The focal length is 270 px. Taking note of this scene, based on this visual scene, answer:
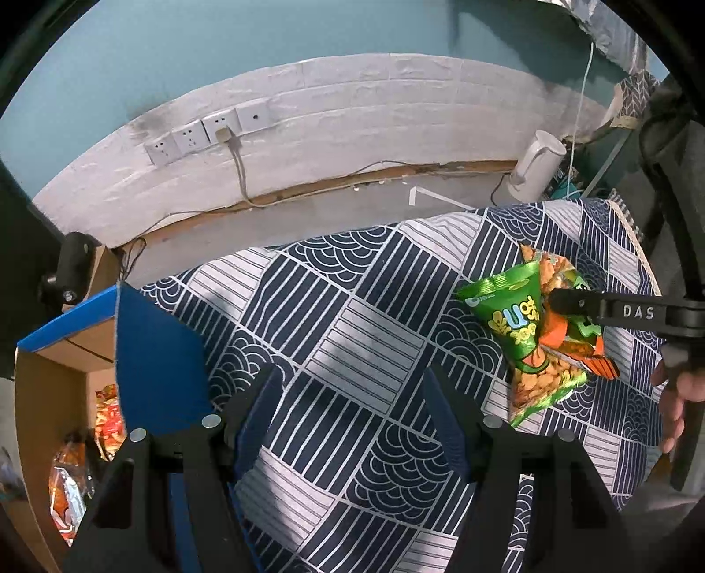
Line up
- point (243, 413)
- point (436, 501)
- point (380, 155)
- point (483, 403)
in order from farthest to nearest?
point (380, 155) → point (483, 403) → point (436, 501) → point (243, 413)

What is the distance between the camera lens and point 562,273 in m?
0.192

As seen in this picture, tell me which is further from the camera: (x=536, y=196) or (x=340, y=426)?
(x=536, y=196)

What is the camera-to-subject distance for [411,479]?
17.0cm

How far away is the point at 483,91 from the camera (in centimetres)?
52.8

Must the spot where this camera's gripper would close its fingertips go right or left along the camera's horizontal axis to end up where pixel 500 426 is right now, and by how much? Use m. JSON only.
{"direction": "right", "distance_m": 0.048}

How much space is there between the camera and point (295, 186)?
2.461 feet

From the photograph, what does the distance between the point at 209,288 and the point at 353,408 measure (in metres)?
0.169

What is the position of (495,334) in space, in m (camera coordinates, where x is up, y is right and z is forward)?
(-0.031, 0.120, 0.200)

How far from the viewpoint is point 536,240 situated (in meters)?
0.255

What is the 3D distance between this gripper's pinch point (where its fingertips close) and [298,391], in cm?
7.8

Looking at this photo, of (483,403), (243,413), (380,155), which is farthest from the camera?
(380,155)

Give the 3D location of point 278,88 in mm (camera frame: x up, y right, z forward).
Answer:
(468, -163, 457)

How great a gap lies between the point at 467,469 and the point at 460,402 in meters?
0.027

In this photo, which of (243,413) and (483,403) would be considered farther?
(483,403)

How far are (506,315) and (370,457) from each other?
149 millimetres

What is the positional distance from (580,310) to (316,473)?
0.216 meters

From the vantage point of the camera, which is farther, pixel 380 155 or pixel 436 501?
pixel 380 155

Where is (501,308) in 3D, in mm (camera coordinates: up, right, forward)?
(-9, 118, 189)

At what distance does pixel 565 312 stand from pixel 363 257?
0.169 meters

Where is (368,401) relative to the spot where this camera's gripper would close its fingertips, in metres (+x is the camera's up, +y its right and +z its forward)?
(-0.044, 0.013, 0.063)

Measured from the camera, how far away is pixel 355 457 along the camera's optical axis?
0.173 m

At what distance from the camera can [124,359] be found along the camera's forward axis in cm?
10.6

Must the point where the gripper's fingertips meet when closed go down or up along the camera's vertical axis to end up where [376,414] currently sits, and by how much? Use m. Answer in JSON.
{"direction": "down", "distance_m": 0.054}

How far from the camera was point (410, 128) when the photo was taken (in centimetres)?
63.7

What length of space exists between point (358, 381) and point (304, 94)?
616mm

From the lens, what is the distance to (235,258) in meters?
0.240
